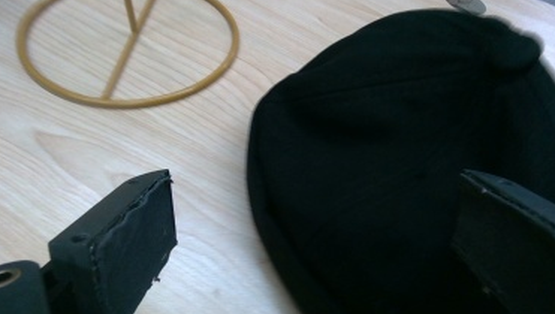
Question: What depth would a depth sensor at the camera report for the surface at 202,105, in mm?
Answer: Approximately 228 millimetres.

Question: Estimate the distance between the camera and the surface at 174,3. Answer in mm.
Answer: Approximately 289 millimetres.

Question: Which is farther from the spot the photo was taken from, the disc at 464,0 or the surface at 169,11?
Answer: The disc at 464,0.

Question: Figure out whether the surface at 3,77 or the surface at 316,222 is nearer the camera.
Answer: The surface at 316,222.

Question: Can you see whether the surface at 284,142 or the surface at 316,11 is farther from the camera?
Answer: The surface at 316,11.

